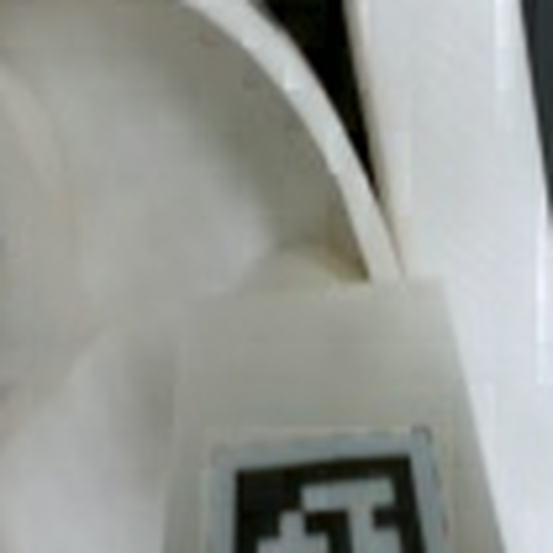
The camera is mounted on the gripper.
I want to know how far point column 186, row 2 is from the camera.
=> 118 mm
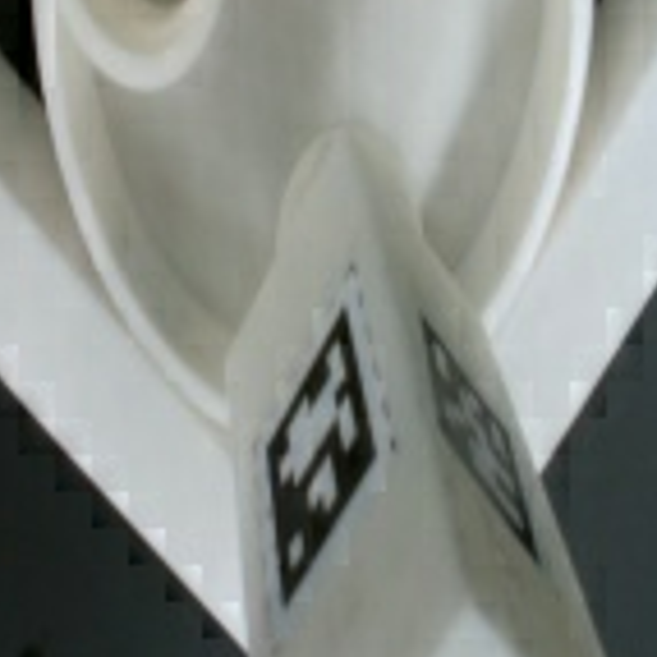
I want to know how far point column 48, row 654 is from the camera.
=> 197 mm
